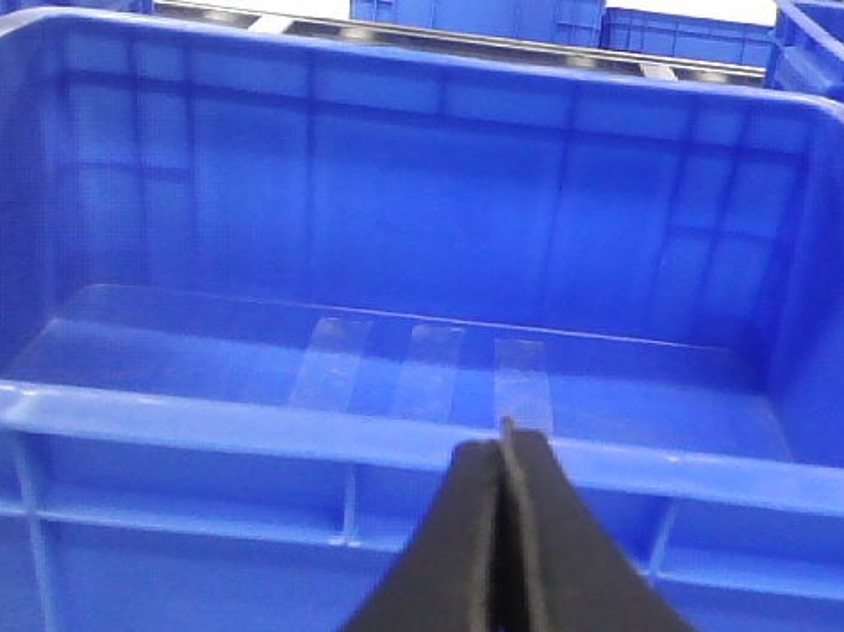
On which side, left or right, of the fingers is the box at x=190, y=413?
Easy: left.
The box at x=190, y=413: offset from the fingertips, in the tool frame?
It's 0.066 metres to the left, 0.025 metres down and 0.066 metres forward in the gripper's frame.
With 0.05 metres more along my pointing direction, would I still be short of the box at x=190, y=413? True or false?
True.
